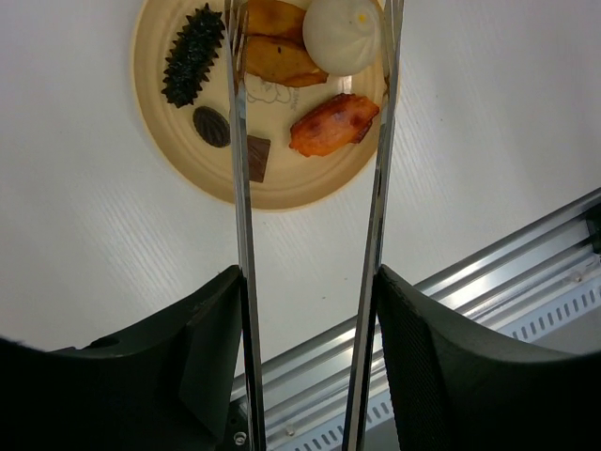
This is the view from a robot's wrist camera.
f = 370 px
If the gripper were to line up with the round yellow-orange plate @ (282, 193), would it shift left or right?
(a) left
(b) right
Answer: a
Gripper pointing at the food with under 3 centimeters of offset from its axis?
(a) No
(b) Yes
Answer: a
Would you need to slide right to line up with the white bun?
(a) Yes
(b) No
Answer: a
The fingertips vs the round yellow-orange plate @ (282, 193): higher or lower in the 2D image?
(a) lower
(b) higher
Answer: a
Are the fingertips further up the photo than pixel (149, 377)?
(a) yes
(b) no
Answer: a
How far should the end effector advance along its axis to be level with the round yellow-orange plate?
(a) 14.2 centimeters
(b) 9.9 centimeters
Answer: a
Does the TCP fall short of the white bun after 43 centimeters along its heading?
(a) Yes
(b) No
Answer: b
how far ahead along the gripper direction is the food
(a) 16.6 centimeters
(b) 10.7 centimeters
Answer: a
